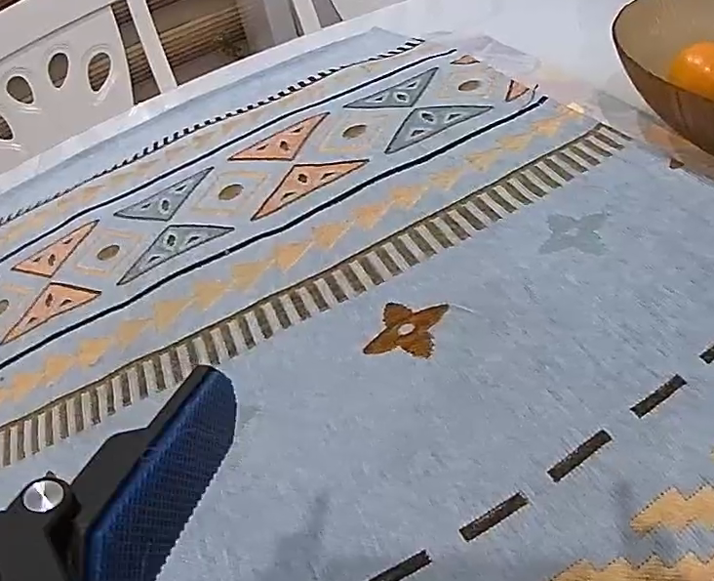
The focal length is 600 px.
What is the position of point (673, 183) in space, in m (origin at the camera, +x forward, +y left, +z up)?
(0.300, -0.176, 0.057)

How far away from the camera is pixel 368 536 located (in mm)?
214

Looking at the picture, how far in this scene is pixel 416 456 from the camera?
234 mm

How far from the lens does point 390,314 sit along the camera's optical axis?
296 mm

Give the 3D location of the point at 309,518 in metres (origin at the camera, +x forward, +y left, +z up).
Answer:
(0.226, 0.021, -0.090)

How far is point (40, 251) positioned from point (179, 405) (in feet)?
1.319

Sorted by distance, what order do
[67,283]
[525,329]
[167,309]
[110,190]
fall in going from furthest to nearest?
[110,190] > [67,283] > [167,309] > [525,329]

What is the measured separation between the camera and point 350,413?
258mm

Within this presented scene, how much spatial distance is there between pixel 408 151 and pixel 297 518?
259mm

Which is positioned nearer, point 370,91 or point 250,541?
point 250,541

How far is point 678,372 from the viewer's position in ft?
0.719

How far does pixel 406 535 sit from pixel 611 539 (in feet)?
0.238

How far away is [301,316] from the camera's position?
12.27 inches

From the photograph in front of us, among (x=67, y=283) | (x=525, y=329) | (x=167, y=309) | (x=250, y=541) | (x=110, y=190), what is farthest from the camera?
(x=110, y=190)

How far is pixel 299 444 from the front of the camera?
253 mm

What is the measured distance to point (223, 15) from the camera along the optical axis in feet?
5.777

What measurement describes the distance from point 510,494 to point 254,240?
230 millimetres

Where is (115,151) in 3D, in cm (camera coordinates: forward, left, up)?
(55.5, 24.4, 12.7)

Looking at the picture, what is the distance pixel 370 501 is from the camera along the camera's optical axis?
22.4cm

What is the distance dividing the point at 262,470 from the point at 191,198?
243 mm

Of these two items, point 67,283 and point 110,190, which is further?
point 110,190

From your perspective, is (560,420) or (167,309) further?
(167,309)

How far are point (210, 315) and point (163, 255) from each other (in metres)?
0.081
